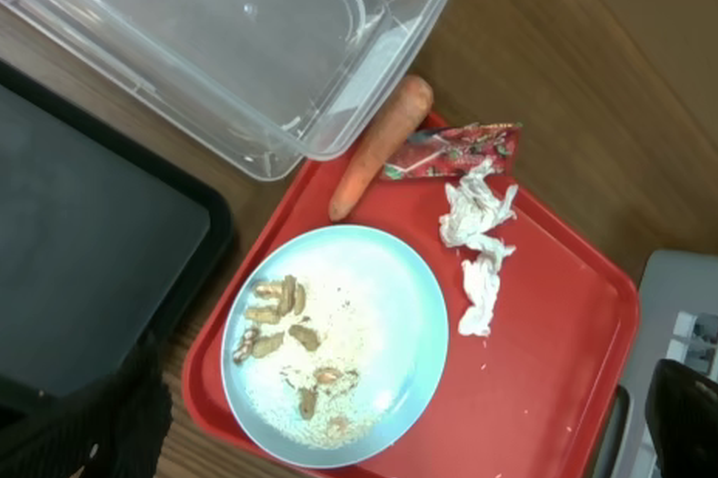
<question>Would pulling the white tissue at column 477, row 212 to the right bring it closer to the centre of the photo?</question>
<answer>no</answer>
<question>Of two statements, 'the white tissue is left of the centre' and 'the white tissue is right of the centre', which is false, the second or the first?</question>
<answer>the first</answer>
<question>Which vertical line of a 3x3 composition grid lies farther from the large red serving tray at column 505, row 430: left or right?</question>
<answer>left</answer>
